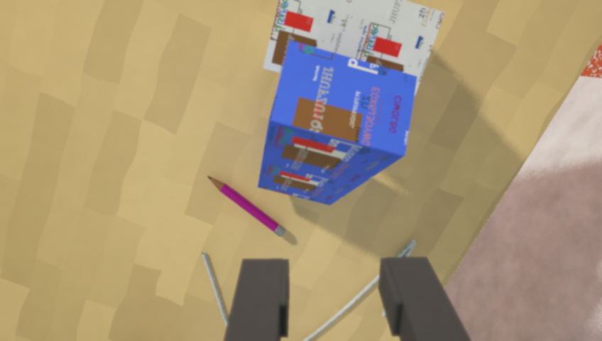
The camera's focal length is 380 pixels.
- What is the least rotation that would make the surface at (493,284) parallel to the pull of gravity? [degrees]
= 0
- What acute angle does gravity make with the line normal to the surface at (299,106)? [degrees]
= 32
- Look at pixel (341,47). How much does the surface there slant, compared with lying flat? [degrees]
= 0
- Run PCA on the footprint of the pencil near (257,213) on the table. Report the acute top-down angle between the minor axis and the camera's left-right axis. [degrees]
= 49
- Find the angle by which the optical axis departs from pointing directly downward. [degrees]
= 18
